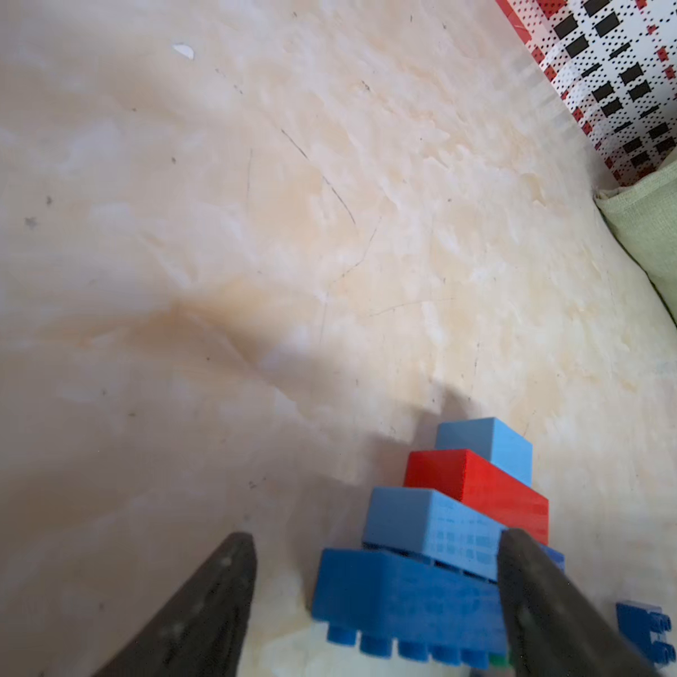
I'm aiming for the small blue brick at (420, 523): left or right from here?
The answer is right.

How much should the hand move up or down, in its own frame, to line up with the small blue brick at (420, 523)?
Shift 22 millimeters down.

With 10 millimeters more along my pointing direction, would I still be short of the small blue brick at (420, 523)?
yes

